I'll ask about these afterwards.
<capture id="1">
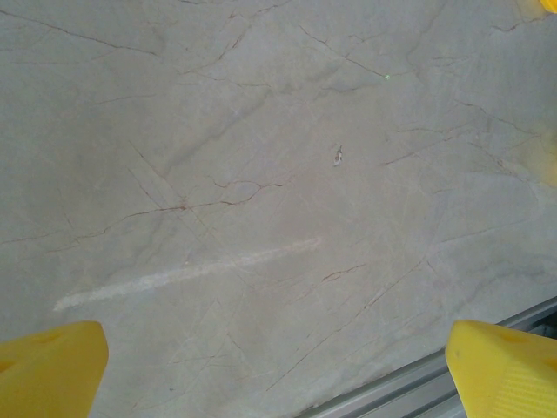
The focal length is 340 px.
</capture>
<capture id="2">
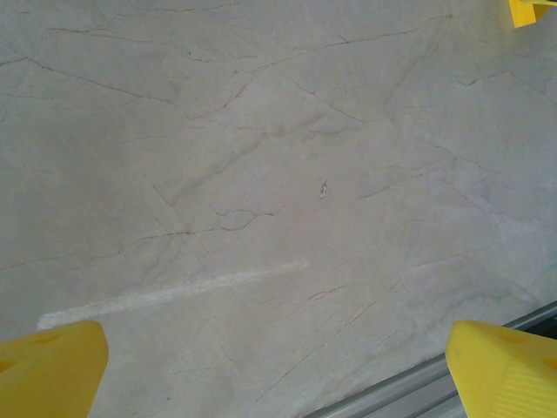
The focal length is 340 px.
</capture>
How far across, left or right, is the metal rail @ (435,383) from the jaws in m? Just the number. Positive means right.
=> 0.151
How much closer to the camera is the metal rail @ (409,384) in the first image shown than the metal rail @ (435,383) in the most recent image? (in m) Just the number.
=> 0.048
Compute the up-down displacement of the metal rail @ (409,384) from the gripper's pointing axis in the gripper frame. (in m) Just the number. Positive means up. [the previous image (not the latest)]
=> -0.169
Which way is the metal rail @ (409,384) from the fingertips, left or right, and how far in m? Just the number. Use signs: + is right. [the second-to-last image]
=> 0.107
